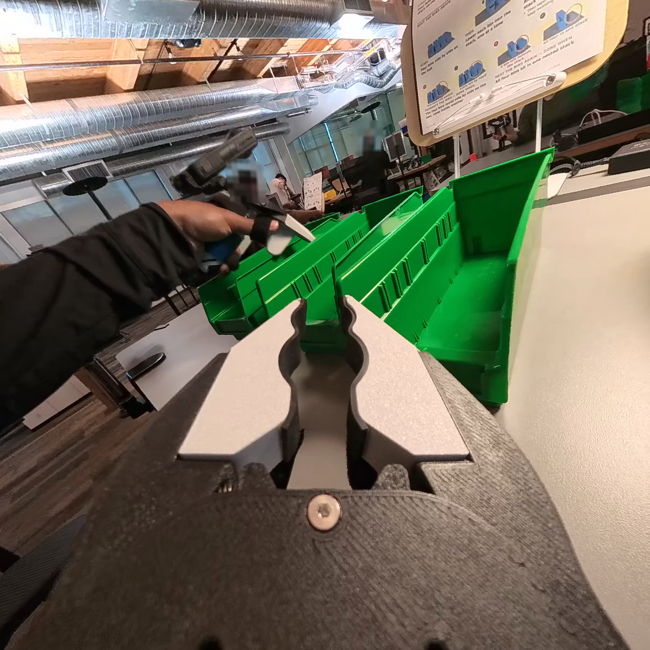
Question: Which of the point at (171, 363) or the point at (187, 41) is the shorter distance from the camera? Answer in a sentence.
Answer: Pretty sure it's the point at (171, 363).

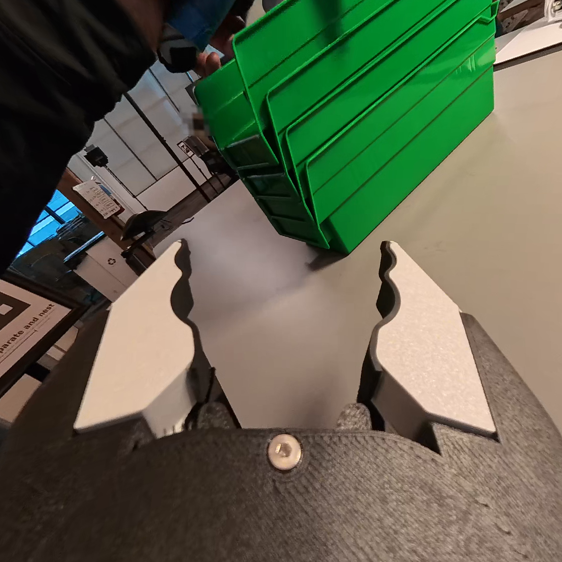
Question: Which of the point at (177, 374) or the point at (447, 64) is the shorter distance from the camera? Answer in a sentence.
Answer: Pretty sure it's the point at (177, 374).

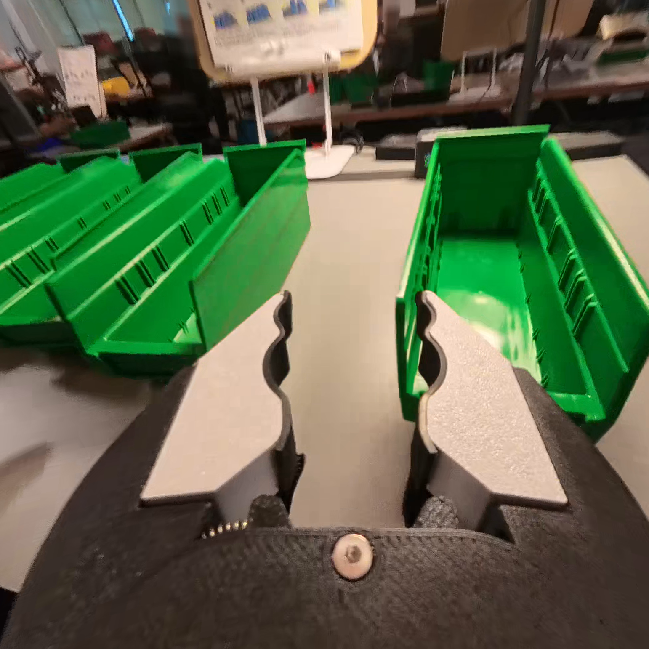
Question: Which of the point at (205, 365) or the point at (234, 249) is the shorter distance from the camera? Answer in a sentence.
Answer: Pretty sure it's the point at (205, 365).

